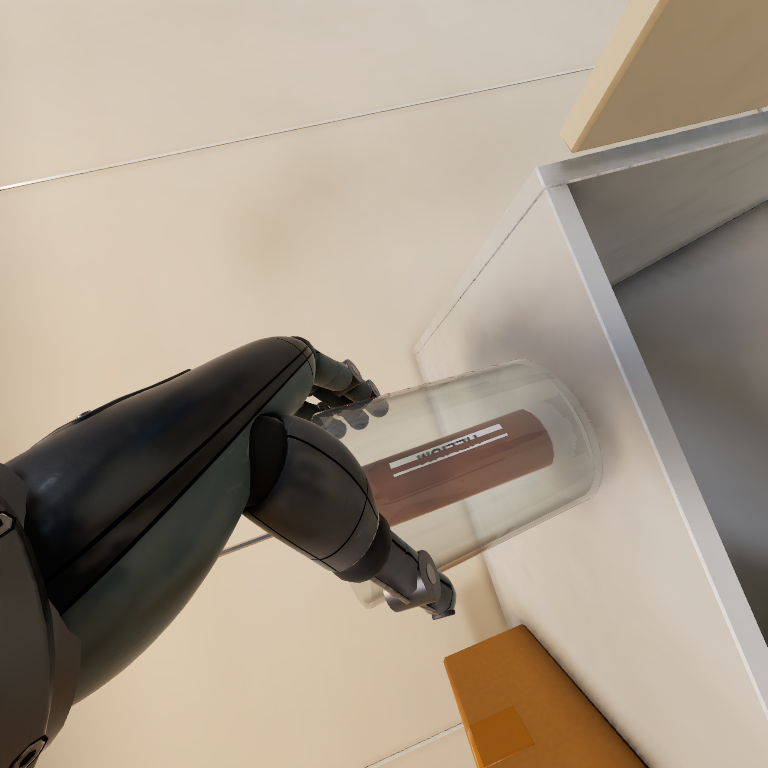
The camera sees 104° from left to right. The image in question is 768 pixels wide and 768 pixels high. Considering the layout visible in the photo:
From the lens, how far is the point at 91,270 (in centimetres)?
56.3

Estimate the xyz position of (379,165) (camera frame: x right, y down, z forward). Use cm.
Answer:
(-1.0, -47.2, 63.9)

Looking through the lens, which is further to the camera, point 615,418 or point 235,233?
point 235,233

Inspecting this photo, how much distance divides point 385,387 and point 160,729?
659 mm

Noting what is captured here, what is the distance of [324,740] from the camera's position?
48.5cm

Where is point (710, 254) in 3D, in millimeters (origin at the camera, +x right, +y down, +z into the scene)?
(421, -167, 381)

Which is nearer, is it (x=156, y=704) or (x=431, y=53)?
(x=156, y=704)

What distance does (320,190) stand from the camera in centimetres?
62.1

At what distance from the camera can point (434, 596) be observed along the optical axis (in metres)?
0.126

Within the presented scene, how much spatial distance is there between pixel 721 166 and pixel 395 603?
35.5 centimetres

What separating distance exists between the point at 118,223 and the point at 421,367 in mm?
656

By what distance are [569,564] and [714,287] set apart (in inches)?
16.17

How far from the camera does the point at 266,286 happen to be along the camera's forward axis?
0.584 m

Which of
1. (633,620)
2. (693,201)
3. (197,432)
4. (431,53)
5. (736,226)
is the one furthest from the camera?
(431,53)

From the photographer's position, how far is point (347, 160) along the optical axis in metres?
0.635

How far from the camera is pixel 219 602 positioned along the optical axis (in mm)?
501

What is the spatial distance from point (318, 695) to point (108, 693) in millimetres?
332

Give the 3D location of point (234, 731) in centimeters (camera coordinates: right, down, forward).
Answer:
(-24.1, 56.1, 47.7)

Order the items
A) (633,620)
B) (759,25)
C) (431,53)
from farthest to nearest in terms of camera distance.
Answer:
(431,53), (633,620), (759,25)

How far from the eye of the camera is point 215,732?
47.5cm

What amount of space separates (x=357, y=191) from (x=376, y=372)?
0.391 metres

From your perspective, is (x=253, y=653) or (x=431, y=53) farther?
(x=431, y=53)

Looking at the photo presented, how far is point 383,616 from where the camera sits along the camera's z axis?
517mm
